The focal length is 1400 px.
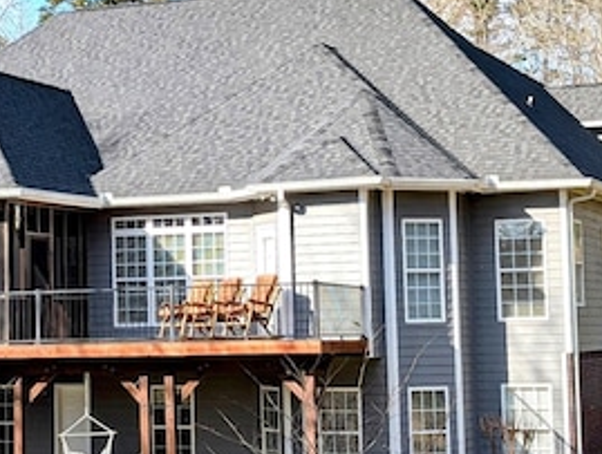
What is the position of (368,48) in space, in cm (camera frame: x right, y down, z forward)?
(116, -313, 2463)

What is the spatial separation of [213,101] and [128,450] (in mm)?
6116

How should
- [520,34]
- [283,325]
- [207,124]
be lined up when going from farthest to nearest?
[520,34] > [207,124] > [283,325]

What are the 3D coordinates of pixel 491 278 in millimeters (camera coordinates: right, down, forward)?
(2841, 768, 21601)

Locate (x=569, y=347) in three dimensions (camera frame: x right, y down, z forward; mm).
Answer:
(3923, 1771, 21285)

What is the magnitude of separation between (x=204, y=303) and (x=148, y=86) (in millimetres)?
6557

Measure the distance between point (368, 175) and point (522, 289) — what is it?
337 cm

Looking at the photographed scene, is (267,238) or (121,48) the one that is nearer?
(267,238)

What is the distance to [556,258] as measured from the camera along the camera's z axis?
21.4m

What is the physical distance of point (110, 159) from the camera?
76.6 feet

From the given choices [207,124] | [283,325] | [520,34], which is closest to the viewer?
[283,325]

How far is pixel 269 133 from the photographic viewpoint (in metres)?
22.6

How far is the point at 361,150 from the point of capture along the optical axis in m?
20.6

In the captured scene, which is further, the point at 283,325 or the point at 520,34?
the point at 520,34

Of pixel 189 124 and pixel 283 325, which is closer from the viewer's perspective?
pixel 283 325

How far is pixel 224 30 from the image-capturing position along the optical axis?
25.9 meters

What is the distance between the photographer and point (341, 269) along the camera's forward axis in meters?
20.3

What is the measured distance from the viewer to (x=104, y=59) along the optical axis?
85.7 ft

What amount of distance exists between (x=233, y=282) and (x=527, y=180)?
15.6 feet

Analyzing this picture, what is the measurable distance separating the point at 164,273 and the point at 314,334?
12.1 ft

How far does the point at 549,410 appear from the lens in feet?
69.8

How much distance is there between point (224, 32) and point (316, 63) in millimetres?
2675

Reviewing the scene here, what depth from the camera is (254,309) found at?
1950 cm
